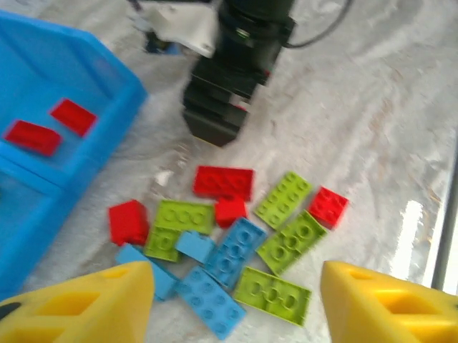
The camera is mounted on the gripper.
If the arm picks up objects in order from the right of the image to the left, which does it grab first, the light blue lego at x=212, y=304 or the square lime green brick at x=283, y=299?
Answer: the square lime green brick
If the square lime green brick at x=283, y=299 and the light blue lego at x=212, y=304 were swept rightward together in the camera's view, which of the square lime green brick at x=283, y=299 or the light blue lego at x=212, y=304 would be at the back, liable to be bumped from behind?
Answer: the light blue lego
